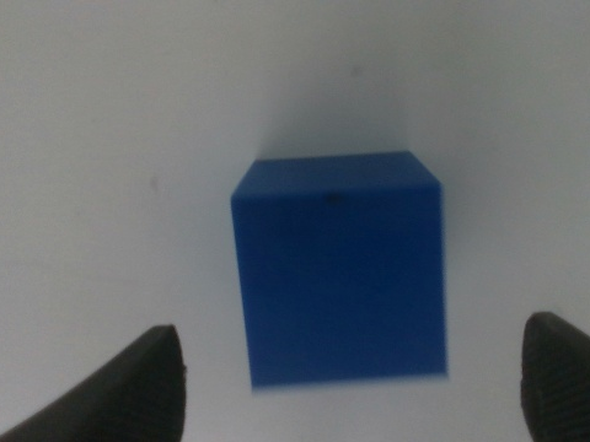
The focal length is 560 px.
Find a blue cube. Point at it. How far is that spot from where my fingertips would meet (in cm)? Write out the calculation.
Where the fingertips would meet: at (362, 357), depth ~ 11.9 cm
Blue cube: at (342, 267), depth ~ 13.4 cm
Ahead = object depth - fingertip depth = 13.4 - 11.9 = 1.5 cm
Right of the fingertips ~ -0.4 cm
Down from the fingertips ~ -1.8 cm
Total distance = sqrt(ahead**2 + right**2 + down**2) = sqrt(1.5**2 + (-0.4)**2 + (-1.8)**2) = 2.4 cm
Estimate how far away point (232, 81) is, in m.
0.171
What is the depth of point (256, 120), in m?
0.174
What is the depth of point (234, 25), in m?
0.167
